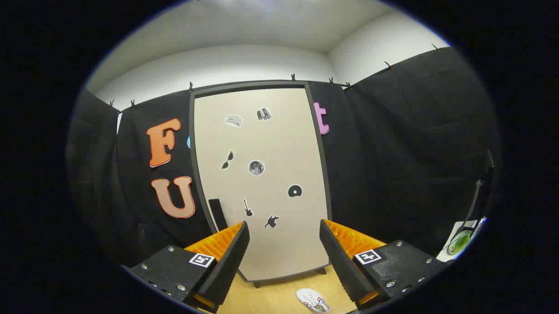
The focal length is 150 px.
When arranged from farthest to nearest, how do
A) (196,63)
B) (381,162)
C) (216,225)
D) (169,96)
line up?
(196,63)
(381,162)
(169,96)
(216,225)

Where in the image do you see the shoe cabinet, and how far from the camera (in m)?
[262,182], 0.388 m

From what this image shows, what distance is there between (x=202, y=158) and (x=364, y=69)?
1846 millimetres

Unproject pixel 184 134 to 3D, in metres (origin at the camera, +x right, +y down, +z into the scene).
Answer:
(-0.604, -0.169, 0.803)

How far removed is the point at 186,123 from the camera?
817 millimetres

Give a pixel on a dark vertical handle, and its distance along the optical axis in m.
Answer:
[217, 212], 0.335 m

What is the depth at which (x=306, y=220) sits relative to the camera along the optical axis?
15.77 inches

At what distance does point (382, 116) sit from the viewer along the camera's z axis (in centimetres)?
93.3

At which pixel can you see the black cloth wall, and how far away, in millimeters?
(399, 151), 843 millimeters

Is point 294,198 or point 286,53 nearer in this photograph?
point 294,198

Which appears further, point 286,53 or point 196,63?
point 286,53

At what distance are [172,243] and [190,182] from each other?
0.560m

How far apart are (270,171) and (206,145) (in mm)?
190

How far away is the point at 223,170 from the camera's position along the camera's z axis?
371 mm

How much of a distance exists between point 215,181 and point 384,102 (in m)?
1.243

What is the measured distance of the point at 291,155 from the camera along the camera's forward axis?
16.18 inches

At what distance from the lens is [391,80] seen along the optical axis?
0.750m

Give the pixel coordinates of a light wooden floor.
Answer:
(271, 301)

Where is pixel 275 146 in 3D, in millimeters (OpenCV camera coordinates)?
(-12, -34, 405)

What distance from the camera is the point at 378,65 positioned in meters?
1.011

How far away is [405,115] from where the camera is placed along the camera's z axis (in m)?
0.736
